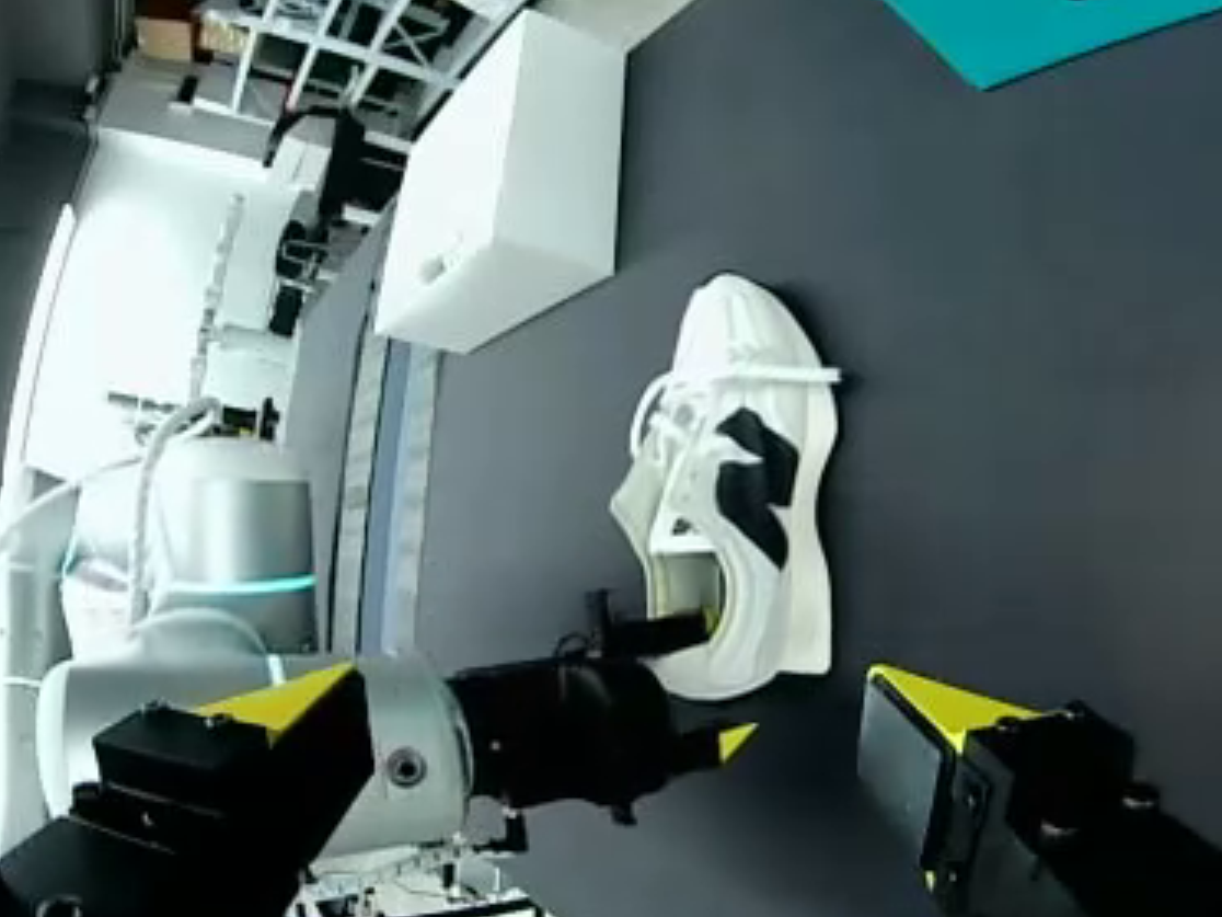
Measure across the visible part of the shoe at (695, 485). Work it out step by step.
Physical size ≈ 12.5 cm
Edge pixels: (623, 483), (816, 490)
Size in the image = √((816 − 623)² + (490 − 483)²) = 193 px
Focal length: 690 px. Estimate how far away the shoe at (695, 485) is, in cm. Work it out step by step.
Distance = focal length × physical size / size in the image = 690 × 12.5 / 193 = 44.7 cm
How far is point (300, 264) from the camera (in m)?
3.533
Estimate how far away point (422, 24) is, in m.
3.733
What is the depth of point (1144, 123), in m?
0.274
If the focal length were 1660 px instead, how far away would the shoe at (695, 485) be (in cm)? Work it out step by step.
Distance = focal length × physical size / size in the image = 1660 × 12.5 / 193 = 107.5 cm
